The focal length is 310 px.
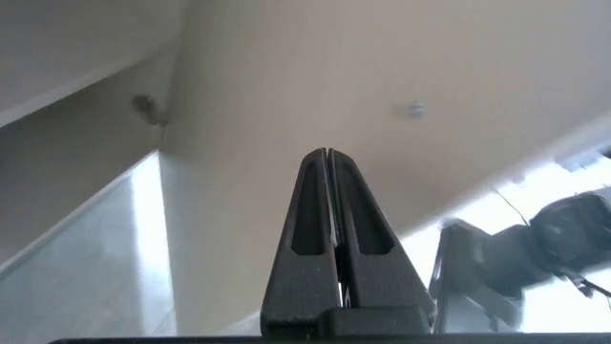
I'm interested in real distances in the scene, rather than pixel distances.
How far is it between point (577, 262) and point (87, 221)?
0.798 meters

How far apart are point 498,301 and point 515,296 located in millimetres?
21

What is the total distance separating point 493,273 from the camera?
1.390 feet

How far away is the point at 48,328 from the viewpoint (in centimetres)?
52.8

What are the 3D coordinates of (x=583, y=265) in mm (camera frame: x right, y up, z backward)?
(316, -101, -350)

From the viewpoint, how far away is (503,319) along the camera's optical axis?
0.414 m

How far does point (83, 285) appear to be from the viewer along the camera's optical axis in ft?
1.902

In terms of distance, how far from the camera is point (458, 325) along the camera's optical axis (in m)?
0.409

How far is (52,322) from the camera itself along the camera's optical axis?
533mm

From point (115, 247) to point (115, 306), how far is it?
0.371 feet

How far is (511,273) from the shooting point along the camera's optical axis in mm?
410

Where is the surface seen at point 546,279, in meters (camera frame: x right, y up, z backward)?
(0.300, -0.128, -0.383)

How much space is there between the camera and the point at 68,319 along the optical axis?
1.793 ft

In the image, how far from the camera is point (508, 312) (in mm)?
416

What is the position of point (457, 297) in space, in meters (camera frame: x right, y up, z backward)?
(0.210, -0.167, -0.426)
